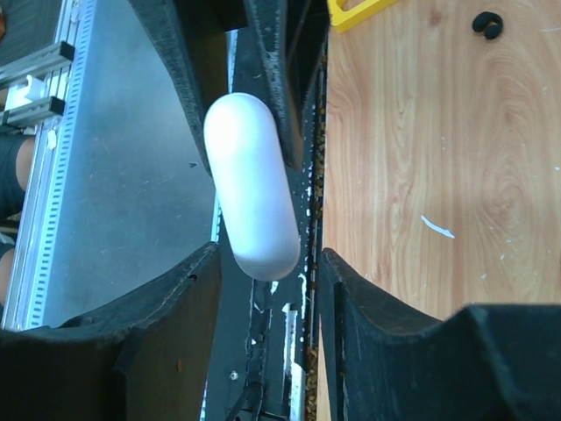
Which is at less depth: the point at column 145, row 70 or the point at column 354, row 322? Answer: The point at column 354, row 322.
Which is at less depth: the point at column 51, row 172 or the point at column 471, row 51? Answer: The point at column 471, row 51.
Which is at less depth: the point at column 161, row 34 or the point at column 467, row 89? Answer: The point at column 161, row 34.
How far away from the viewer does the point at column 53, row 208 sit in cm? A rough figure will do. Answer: 64 centimetres.
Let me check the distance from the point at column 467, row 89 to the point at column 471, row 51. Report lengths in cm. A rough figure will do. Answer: 4 centimetres.
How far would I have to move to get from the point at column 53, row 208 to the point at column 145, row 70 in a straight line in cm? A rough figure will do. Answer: 28 centimetres.
